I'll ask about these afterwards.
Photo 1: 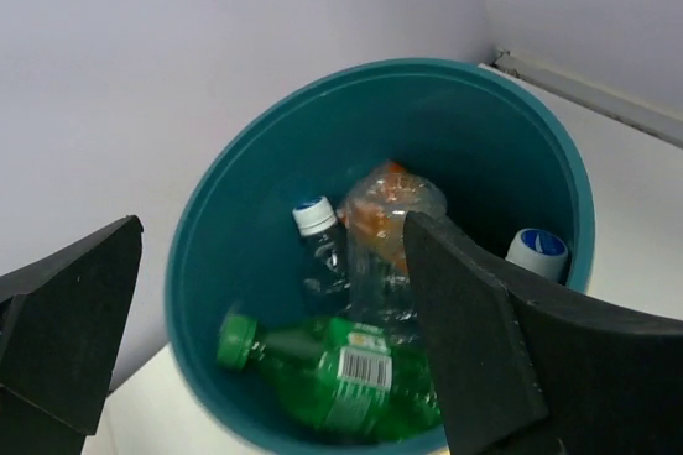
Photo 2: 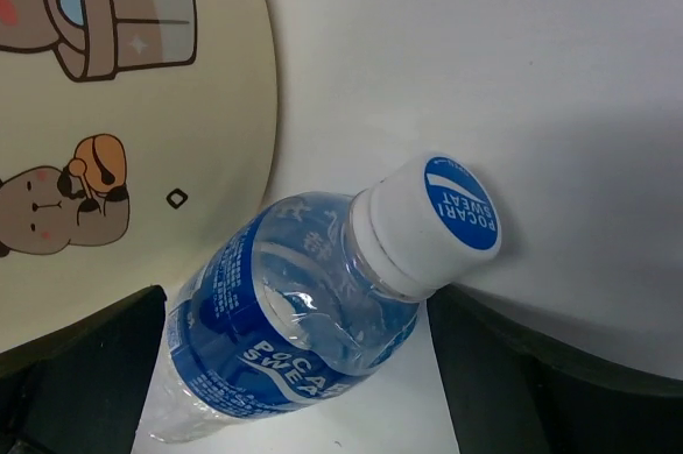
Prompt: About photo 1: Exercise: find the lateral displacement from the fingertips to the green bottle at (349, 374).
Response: Right by 3.8cm

